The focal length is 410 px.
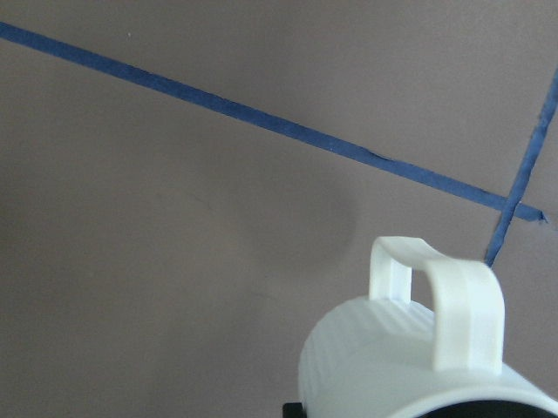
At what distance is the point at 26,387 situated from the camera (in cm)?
28.2

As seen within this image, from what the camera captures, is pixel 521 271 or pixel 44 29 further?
pixel 521 271

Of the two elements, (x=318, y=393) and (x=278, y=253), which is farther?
(x=278, y=253)

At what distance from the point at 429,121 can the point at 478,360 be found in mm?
190

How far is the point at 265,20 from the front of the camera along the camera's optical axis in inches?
10.24

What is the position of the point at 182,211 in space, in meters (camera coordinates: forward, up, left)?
(0.272, 0.000, 0.065)

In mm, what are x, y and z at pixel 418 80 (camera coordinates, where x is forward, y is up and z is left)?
(269, 87, -92)

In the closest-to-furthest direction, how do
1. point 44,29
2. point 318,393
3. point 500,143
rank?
point 318,393, point 44,29, point 500,143

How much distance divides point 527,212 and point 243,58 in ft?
0.73

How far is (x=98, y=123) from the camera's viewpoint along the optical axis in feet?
0.86

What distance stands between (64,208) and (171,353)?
122 mm

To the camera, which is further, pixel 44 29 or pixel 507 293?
pixel 507 293

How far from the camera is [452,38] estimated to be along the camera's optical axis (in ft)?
0.88

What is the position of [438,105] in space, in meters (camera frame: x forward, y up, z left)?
(0.272, 0.071, -0.107)

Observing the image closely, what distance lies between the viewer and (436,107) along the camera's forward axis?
0.27 meters

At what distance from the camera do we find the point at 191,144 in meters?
0.27

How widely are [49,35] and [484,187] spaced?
0.995 feet

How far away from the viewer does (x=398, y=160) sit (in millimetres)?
275

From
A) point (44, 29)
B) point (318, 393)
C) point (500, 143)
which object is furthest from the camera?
point (500, 143)

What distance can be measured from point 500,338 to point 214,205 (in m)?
0.19

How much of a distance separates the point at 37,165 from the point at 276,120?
0.16m

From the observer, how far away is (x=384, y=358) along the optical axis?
133 mm

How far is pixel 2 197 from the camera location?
0.870 feet
